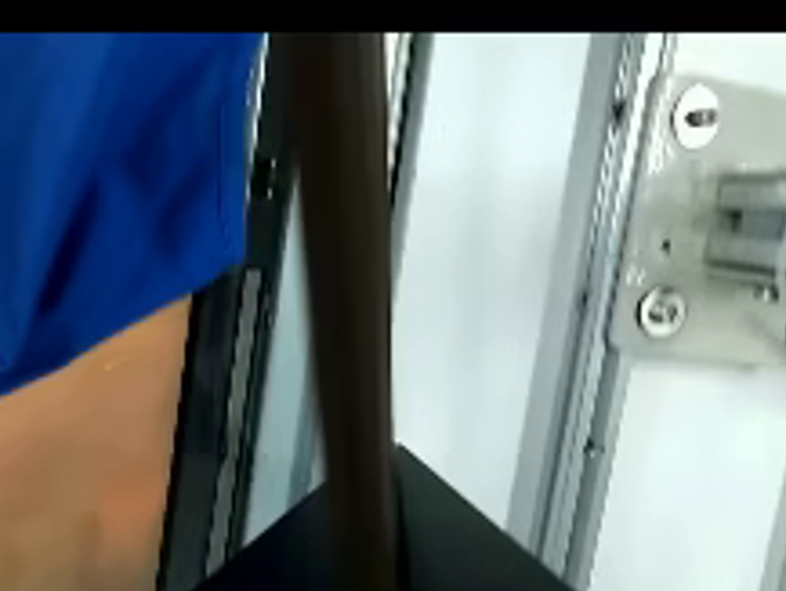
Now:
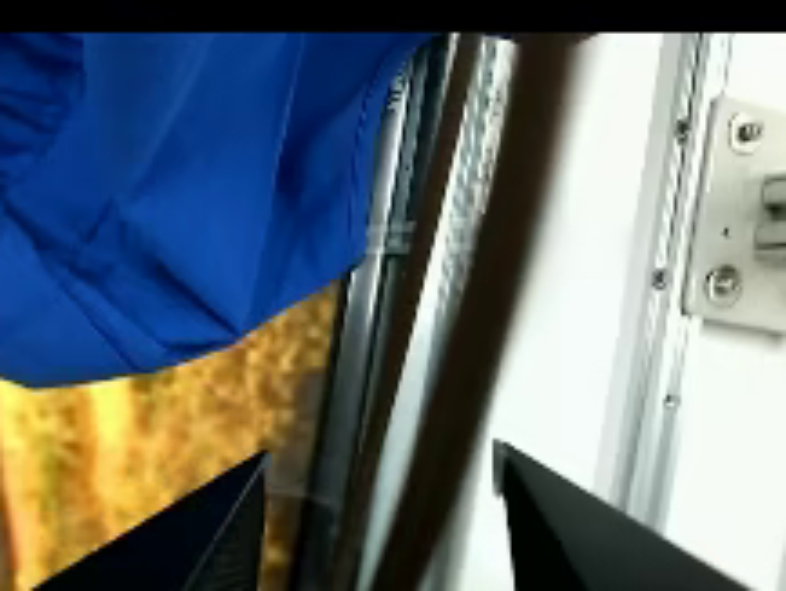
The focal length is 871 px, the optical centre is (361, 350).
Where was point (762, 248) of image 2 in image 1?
[713, 266]
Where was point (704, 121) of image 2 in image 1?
[641, 104]
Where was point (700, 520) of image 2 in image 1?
[634, 578]
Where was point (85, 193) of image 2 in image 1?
out of view
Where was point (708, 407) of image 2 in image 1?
[645, 451]
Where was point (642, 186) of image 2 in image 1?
[560, 189]
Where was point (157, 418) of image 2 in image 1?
out of view
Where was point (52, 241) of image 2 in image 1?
out of view
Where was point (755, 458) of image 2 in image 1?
[707, 506]
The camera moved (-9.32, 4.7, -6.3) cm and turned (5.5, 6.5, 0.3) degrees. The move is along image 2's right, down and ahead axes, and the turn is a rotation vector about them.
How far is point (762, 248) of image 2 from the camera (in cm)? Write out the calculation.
In image 1: (713, 266)
Lens distortion: small
Corrected for the turn = (713, 266) rotated by (-5.5, -6.5, -0.3) degrees = (601, 350)
Disparity in x = 601 - 762 = -161 px
Pixels from centre = 601 - 361 = 240 px
Depth = (focal length · move right - pixels from centre · move ahead) / disparity = (871 · (-9.32) - 240 · (-6.3)) / (-161) = (-8117.72 - (-1512)) / (-161) = -6605.72 / (-161) = 41.0 cm
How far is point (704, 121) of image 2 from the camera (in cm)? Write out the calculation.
In image 1: (641, 104)
Lens distortion: small
Corrected for the turn = (641, 104) rotated by (-5.5, -6.5, -0.3) degrees = (530, 197)
Disparity in x = 530 - 704 = -174 px
Pixels from centre = 530 - 361 = 169 px
Depth = (focal length · move right - pixels from centre · move ahead) / disparity = (871 · (-9.32) - 169 · (-6.3)) / (-174) = (-8117.72 - (-1064.7)) / (-174) = -7053.02 / (-174) = 40.5 cm
